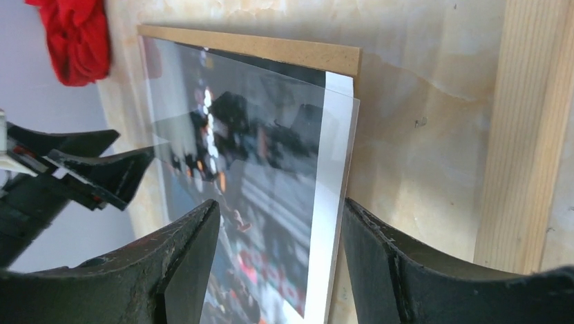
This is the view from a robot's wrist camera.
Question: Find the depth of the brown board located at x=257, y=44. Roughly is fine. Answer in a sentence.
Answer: It's about 19 centimetres away.

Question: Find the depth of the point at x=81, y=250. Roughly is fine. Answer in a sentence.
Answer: It's about 58 centimetres away.

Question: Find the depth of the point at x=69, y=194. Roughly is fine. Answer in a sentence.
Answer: It's about 32 centimetres away.

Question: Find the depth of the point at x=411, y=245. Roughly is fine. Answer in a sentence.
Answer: It's about 9 centimetres away.

